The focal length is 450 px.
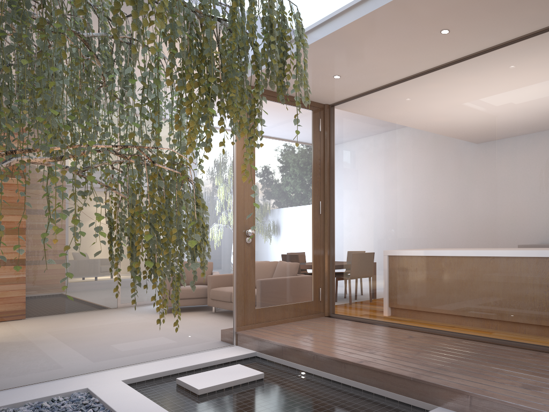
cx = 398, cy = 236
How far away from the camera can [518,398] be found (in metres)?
2.42

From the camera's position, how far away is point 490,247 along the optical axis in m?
3.77

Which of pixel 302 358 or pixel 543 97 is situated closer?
pixel 543 97

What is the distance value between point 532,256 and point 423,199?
1.23m

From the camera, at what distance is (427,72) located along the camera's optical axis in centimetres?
425

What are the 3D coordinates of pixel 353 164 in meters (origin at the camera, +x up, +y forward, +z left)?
(0.80, 4.98, 0.54)

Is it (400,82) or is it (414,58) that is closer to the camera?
(414,58)

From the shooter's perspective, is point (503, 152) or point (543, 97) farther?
point (503, 152)

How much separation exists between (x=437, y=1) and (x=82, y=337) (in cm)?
362

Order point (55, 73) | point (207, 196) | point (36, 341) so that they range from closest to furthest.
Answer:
point (55, 73)
point (36, 341)
point (207, 196)

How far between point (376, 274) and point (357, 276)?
0.30 metres

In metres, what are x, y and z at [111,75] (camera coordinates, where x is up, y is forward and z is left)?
(0.61, 1.70, 1.11)

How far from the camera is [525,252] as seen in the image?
3.56 m

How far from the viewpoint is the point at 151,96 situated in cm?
163

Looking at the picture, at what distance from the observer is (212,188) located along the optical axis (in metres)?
4.28

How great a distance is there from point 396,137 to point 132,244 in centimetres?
322

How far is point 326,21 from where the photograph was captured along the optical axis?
349 cm

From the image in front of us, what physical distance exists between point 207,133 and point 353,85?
3.42m

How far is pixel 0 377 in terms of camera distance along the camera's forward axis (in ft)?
10.4

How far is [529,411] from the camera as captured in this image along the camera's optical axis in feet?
7.53

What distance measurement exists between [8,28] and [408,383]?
2.51 m

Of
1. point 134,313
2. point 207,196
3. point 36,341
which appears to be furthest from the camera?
point 207,196

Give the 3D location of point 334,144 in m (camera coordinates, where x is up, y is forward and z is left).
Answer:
(1.06, 5.21, 0.79)
